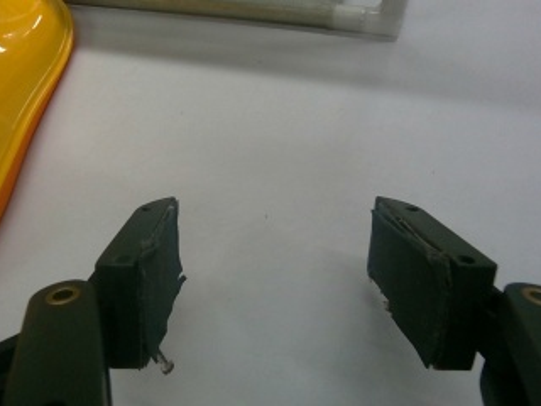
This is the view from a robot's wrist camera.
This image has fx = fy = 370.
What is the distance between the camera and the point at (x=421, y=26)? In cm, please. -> approx. 19.3 centimetres
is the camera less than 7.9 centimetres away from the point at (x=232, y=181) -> no
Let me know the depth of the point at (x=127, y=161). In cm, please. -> approx. 15.1 centimetres
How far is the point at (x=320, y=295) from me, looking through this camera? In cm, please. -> approx. 11.6 centimetres
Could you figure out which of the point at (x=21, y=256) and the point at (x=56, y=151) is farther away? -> the point at (x=56, y=151)
